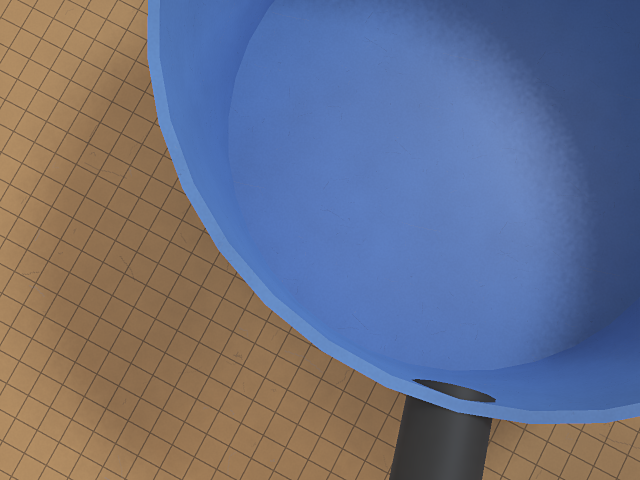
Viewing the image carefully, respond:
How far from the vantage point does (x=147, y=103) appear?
300 millimetres

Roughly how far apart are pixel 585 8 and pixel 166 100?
7.77 inches

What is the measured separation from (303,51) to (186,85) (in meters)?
0.095

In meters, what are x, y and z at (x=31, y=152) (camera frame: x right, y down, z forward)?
(-0.117, -0.035, 0.298)

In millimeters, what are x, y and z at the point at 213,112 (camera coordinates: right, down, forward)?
(-38, -45, 260)

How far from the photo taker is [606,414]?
0.564 ft

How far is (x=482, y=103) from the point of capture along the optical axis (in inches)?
11.62

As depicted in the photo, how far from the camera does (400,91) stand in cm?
29.6

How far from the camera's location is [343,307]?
0.938 feet

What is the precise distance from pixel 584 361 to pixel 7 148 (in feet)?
0.772

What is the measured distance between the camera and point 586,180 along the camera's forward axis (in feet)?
0.956

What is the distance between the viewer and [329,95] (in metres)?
0.296

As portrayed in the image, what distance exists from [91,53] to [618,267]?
22.9 cm

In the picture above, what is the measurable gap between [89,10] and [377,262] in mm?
158

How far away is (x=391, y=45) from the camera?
298 mm

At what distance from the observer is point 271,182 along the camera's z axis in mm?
292

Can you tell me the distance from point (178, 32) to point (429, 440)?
0.128m

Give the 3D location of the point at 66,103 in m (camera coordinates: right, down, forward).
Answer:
(-0.104, -0.056, 0.300)
